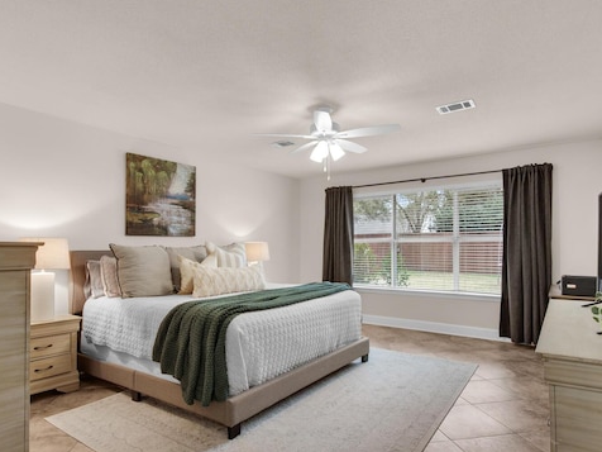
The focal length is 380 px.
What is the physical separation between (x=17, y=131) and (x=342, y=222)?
4.14 m

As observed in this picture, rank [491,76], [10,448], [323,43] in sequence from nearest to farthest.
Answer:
[10,448] → [323,43] → [491,76]

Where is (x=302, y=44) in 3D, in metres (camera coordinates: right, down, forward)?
(0.01, -1.07, 2.29)

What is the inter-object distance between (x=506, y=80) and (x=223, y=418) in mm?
3006

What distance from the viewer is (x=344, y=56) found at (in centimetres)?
241

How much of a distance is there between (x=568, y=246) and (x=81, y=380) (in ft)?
17.3

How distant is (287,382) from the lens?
8.85 feet

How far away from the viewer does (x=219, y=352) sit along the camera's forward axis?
91.9 inches

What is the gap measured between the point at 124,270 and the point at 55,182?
1082mm

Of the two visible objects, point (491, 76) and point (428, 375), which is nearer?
point (491, 76)

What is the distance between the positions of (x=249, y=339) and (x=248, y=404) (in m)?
0.41

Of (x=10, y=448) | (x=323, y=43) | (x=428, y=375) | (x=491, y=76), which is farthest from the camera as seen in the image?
(x=428, y=375)

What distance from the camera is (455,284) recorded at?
5.08 meters

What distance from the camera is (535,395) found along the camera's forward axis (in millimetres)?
2910

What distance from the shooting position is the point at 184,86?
2.91 metres

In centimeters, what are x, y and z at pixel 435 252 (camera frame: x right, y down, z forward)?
(191, 38, 529)

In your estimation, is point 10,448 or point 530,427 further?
point 530,427

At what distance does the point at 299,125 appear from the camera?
375 cm

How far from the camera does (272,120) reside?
361 cm

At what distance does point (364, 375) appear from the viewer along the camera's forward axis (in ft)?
11.2

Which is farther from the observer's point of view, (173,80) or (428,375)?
(428,375)

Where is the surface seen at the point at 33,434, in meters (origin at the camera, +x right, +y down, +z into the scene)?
(-1.71, 1.34, 2.39)

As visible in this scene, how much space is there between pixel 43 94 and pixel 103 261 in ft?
4.69
